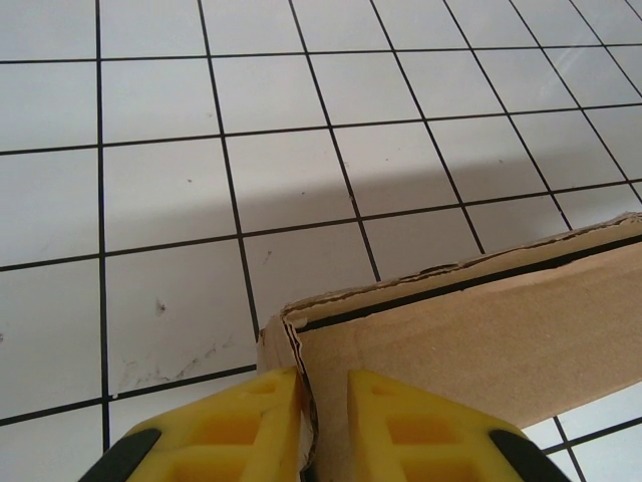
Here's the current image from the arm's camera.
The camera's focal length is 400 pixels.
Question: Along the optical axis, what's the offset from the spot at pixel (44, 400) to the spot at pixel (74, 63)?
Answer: 0.116 metres

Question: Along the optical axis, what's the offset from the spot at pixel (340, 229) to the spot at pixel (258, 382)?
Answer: -0.245 metres

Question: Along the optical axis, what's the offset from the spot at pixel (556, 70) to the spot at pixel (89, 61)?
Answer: -0.111 metres

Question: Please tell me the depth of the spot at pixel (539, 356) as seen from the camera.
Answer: 0.128 metres

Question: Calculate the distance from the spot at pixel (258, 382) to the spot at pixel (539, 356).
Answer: 0.096 metres

